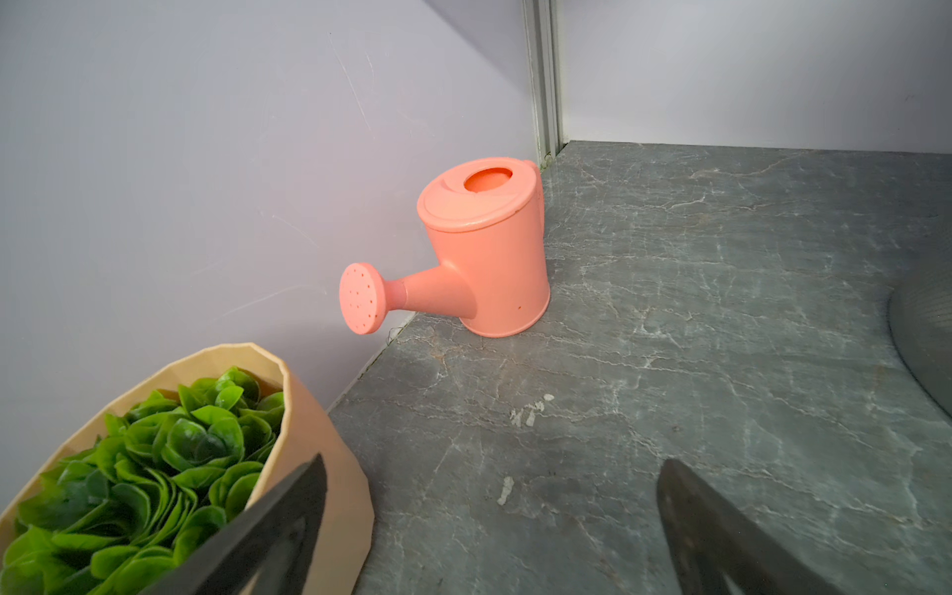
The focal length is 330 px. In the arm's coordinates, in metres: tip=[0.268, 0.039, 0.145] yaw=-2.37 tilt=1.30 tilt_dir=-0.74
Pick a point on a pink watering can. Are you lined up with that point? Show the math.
Pink watering can: at (481, 207)
Where the gripper would land if lowered straight down: (528, 581)
Error right in the image ≈ -0.002 m
Error up in the image ≈ 0.178 m
Image right, in the arm's axes = (cos(yaw), sin(yaw)) = (cos(-2.37), sin(-2.37)) = (-0.717, -0.697)
Image up, in the arm's axes = (-sin(yaw), cos(yaw)) = (0.697, -0.717)
Move = error right * image right + error up * image up = -0.002 * (-0.717, -0.697) + 0.178 * (0.697, -0.717) = (0.125, -0.126) m
New position = tip + move = (0.268, 0.039) + (0.125, -0.126) = (0.393, -0.087) m
Distance to move = sqrt(0.125^2 + (-0.126)^2) = 0.177 m
Lined up (within 0.02 m)? 0.177 >= 0.02, so no
